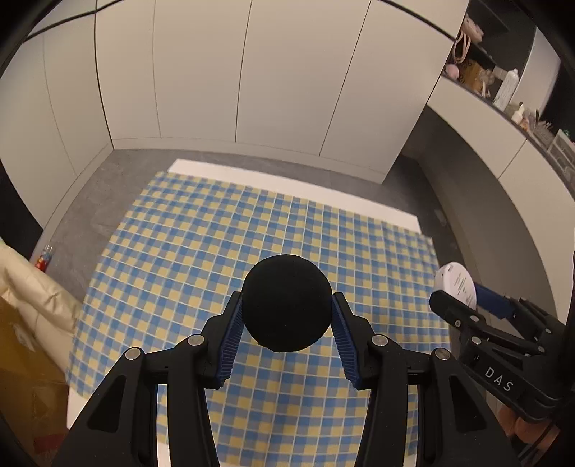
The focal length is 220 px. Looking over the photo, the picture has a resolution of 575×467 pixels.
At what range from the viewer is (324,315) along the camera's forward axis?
10.5cm

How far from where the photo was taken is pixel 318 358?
0.245 m

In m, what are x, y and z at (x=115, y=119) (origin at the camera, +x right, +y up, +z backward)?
(-1.041, 0.757, -0.885)

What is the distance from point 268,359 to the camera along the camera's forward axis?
23.5cm

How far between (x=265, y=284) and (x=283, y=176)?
108.8 centimetres

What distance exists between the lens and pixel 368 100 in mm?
841

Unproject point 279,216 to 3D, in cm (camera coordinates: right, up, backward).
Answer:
(-1.1, 4.2, -36.0)

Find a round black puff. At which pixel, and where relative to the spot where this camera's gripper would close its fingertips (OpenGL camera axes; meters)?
[286, 303], offset (0.001, 0.006, 0.027)

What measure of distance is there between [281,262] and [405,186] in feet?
5.076

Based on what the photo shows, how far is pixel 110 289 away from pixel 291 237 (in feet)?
0.947

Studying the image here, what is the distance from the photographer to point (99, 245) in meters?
0.714

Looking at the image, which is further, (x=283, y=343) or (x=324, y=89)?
(x=324, y=89)

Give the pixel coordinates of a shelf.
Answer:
(479, 114)

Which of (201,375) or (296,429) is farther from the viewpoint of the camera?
(296,429)

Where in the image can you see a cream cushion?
(29, 287)

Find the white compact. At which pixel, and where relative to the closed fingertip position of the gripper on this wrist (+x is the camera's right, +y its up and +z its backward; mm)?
(457, 284), offset (146, -1, -12)

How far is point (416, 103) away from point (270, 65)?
0.722m

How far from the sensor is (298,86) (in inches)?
32.48

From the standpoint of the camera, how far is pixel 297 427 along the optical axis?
0.191m

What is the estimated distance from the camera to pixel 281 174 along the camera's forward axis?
1.134 metres

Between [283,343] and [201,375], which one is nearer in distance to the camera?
[201,375]

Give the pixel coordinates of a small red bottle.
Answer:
[43, 260]
